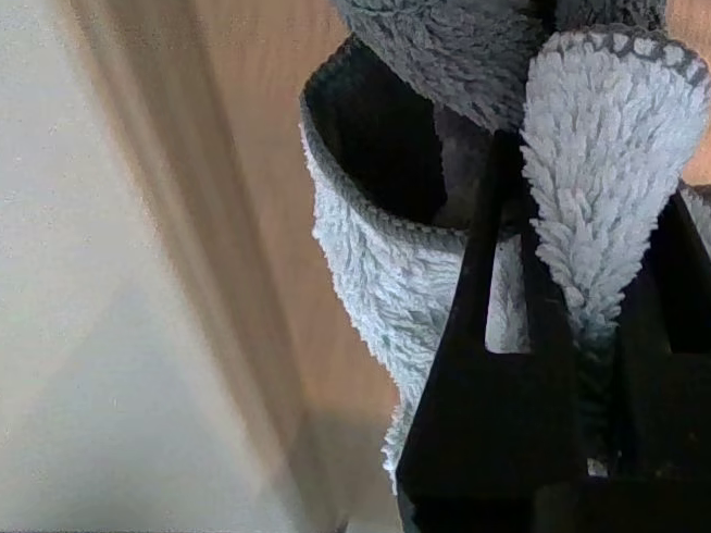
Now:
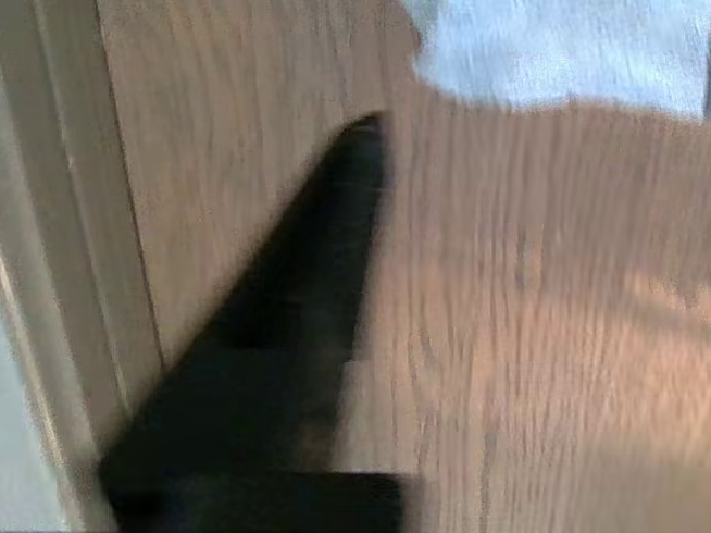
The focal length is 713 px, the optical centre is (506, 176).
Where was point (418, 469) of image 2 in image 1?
hidden
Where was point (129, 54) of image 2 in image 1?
out of view
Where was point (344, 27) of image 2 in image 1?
out of view
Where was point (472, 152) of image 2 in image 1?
out of view
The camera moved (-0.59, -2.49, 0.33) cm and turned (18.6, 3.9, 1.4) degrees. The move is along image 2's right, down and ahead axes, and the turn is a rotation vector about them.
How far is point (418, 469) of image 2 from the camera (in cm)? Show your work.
Match in image 1: hidden, so can't triangulate
Depth by eye: about 41.1 cm
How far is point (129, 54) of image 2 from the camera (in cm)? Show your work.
Match in image 1: out of view, so can't triangulate
Depth by eye: about 30.6 cm
